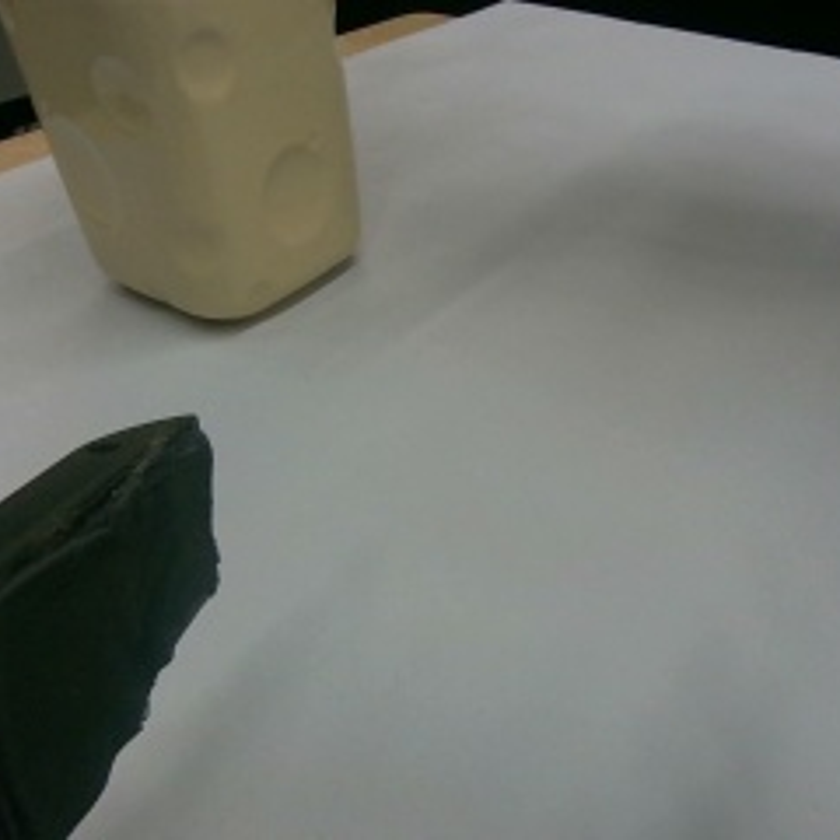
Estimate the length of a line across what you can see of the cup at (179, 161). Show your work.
Physical size ≈ 9.7 cm
Edge pixels: (57, 161), (351, 161)
Size in the image = 351 - 57 = 294 px
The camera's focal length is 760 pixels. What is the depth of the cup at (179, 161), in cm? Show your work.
Distance from the camera = focal length * physical size / size in the image = 760 * 9.7 / 294 = 25.1 cm
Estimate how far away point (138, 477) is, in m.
0.07
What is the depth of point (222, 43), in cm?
21.7
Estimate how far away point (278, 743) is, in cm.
16.1
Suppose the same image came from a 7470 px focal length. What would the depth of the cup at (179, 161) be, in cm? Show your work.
Distance from the camera = focal length * physical size / size in the image = 7470 * 9.7 / 294 = 246.5 cm
